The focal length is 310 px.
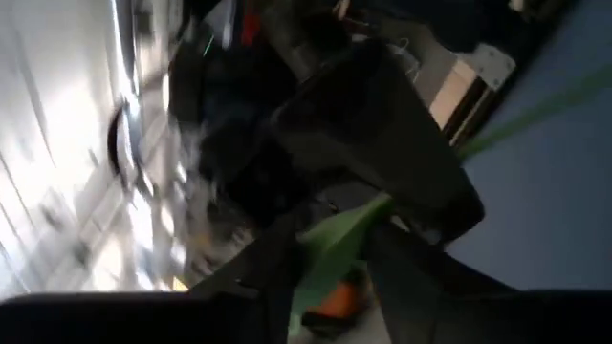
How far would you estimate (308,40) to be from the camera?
0.144 m

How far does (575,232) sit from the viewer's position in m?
0.374

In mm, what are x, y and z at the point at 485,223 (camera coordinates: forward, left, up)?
(517, -298, -81)

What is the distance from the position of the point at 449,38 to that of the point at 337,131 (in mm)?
434

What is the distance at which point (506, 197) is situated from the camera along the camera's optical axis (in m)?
0.485

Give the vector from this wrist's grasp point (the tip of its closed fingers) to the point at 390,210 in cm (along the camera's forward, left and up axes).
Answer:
(-0.2, -1.8, 0.7)

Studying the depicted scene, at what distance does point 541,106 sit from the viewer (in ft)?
1.482

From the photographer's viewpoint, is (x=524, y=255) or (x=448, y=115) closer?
(x=524, y=255)

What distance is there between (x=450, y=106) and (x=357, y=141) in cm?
60.5

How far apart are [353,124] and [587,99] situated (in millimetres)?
432

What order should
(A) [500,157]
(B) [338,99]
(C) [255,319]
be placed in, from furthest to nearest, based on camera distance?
(A) [500,157] → (B) [338,99] → (C) [255,319]

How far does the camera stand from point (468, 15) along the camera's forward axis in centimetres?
44.8

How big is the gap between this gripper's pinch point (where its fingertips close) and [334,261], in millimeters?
16

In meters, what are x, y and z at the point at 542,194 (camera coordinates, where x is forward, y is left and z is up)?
(0.425, -0.325, -0.027)

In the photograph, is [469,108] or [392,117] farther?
[469,108]

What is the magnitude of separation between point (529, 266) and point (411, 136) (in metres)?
0.429

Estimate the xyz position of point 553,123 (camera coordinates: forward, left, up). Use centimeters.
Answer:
(42.8, -34.3, 7.1)

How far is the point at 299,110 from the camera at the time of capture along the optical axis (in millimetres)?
136

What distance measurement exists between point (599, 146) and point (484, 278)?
440 mm

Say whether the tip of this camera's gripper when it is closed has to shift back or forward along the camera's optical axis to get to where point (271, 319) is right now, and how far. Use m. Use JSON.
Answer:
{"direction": "back", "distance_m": 0.047}

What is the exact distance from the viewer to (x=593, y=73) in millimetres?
389

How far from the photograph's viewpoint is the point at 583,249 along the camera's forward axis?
14.27 inches

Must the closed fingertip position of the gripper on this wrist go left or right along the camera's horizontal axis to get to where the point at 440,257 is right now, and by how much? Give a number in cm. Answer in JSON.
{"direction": "right", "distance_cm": 2.1}

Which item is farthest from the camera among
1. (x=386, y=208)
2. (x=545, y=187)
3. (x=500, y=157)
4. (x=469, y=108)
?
(x=469, y=108)

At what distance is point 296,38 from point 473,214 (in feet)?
0.345

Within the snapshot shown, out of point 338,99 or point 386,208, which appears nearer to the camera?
point 386,208

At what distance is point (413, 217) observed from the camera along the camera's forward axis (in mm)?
104
